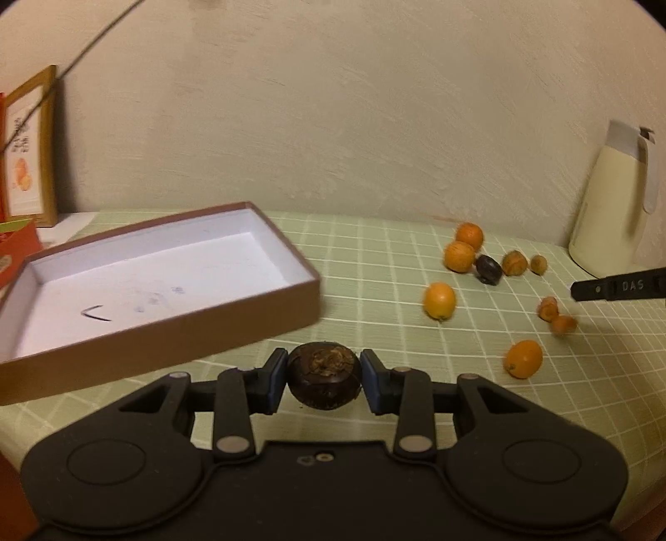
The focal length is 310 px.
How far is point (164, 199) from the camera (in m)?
0.505
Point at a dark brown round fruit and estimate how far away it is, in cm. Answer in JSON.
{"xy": [325, 389], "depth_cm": 12.8}
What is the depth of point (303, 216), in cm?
46.4
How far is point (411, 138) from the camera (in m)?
0.426
